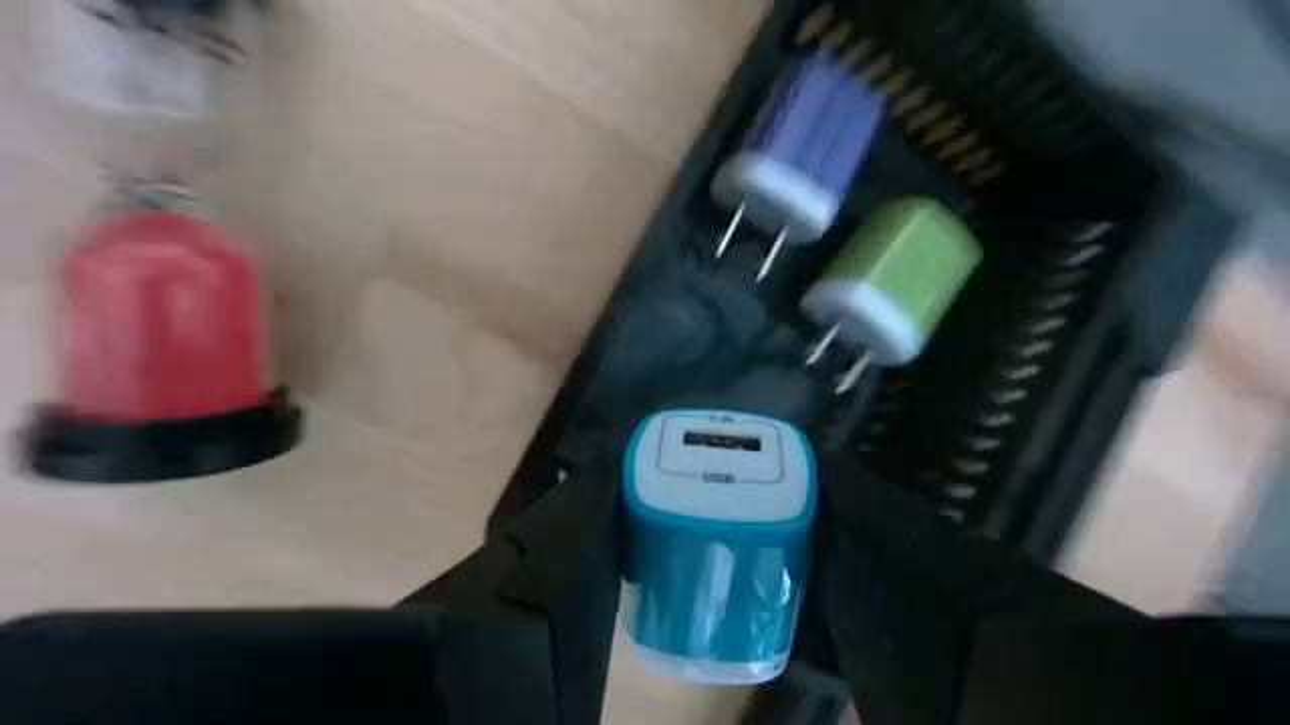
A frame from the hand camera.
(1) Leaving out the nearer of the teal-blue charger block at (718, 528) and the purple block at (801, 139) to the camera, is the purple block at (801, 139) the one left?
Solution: yes
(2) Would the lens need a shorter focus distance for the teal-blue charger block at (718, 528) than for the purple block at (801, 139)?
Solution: yes
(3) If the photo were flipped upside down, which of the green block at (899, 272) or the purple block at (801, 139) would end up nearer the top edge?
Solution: the green block
